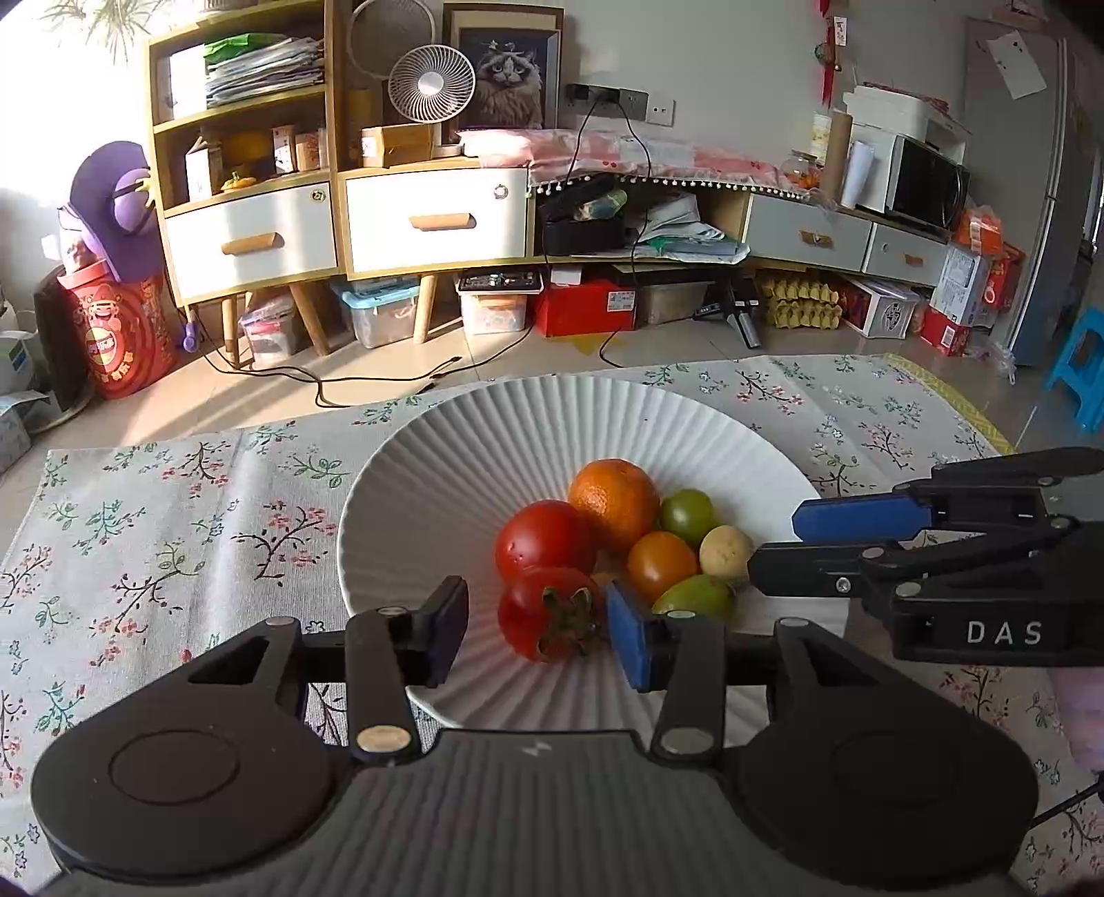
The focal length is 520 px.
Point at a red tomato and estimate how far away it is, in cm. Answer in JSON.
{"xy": [546, 534], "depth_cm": 19.2}
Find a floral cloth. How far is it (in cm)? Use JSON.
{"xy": [147, 553], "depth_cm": 21.3}
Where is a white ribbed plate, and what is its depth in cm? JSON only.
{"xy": [427, 509], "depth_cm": 21.5}
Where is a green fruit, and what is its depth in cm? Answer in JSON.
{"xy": [707, 596], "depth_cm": 16.7}
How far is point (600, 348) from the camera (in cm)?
109.6
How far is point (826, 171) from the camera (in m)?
1.05
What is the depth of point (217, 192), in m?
0.75
